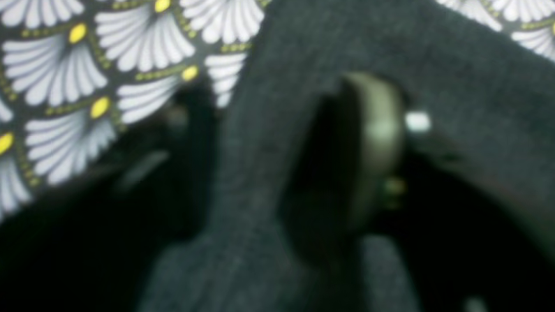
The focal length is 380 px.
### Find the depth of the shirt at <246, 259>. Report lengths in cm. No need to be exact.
11

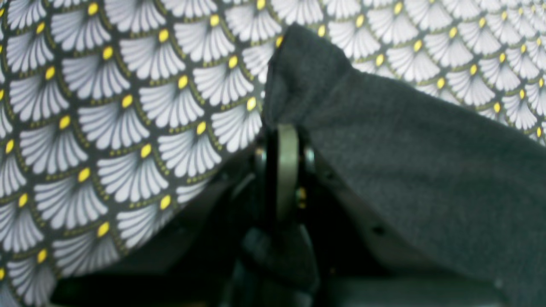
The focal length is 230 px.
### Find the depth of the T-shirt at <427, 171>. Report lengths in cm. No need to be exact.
12

